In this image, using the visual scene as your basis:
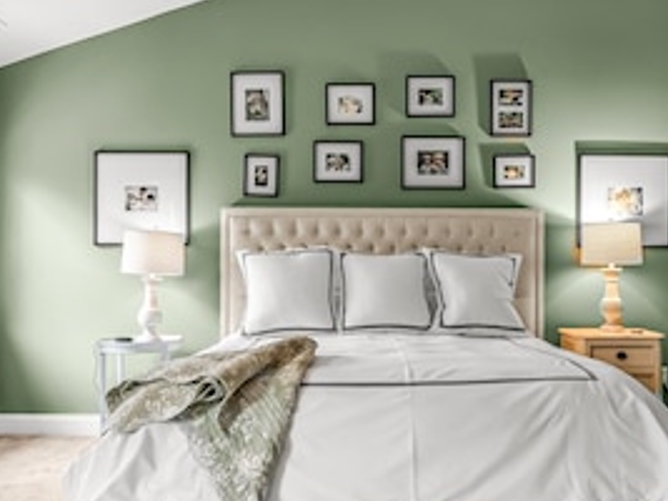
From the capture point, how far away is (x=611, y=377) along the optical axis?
245 cm

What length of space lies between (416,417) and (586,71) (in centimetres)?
301

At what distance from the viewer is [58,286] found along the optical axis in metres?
4.68

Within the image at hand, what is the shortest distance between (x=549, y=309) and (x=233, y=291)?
1953 millimetres

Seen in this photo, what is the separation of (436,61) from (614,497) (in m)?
3.06

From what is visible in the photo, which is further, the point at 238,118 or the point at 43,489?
the point at 238,118

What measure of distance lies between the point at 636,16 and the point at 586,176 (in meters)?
1.04

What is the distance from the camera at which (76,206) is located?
469 cm

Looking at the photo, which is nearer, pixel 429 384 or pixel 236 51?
pixel 429 384

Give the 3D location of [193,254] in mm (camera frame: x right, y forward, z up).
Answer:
(-863, 4633, -36)

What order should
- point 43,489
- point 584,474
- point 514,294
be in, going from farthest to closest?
1. point 514,294
2. point 43,489
3. point 584,474

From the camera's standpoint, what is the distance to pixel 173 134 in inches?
184

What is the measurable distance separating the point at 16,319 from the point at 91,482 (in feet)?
8.71

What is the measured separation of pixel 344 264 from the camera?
4.09m

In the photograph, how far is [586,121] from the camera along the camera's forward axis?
14.6ft

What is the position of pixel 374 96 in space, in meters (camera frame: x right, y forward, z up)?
(0.26, 4.57, 0.95)

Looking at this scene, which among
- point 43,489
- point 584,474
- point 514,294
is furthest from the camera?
point 514,294

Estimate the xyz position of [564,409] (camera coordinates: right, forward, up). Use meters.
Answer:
(0.76, 2.32, -0.53)

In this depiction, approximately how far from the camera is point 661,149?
14.5ft

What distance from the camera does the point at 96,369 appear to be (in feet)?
15.1

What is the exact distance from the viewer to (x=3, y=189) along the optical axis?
4744mm

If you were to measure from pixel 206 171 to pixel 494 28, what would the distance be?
2003mm

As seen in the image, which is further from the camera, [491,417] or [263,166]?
[263,166]
